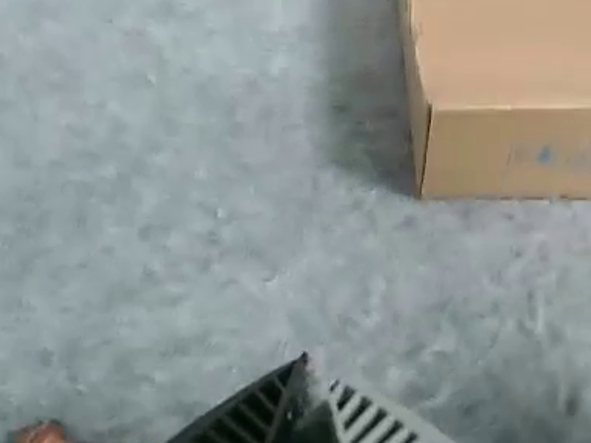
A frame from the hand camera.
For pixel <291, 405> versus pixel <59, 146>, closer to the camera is pixel <291, 405>.
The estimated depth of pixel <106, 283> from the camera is 0.272 m.
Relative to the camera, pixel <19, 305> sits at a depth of 0.270 m.
